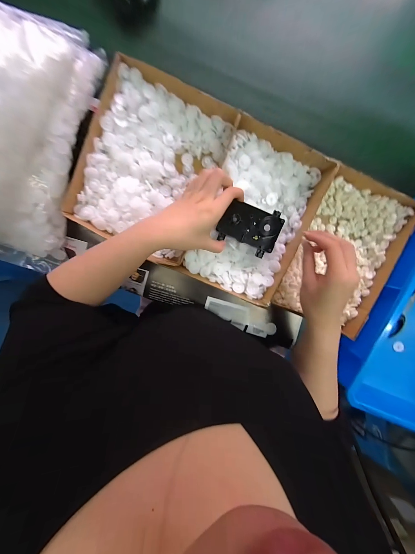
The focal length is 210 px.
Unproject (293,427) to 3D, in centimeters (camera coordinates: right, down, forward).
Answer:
(14.1, 24.6, 34.2)

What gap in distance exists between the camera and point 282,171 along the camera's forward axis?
0.361m

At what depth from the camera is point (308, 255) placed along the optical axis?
0.308m

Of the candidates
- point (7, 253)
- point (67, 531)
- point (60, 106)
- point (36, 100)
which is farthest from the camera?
point (7, 253)

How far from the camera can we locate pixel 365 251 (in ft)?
1.278

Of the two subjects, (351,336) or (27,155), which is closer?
(27,155)

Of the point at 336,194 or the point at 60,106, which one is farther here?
the point at 336,194

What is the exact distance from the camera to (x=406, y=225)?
359mm

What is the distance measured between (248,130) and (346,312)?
0.365 metres

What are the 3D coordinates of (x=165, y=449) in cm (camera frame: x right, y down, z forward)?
(-3.2, 13.2, 16.0)

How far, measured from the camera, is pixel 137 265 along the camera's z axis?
32.1cm

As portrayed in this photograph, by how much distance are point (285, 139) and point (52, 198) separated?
38.0 cm

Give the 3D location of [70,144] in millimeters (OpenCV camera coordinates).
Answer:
(-209, -203, 320)

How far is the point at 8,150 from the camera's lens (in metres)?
0.269

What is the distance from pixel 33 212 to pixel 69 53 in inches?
8.78

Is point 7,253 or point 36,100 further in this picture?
point 7,253

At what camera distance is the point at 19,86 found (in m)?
0.253

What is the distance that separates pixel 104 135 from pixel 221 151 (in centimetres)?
19.0

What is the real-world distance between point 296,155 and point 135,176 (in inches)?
10.79

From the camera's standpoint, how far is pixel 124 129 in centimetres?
33.9

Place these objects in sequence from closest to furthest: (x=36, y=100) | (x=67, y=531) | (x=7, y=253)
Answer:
(x=67, y=531), (x=36, y=100), (x=7, y=253)

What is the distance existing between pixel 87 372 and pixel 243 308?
0.917 feet

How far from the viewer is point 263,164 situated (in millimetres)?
352
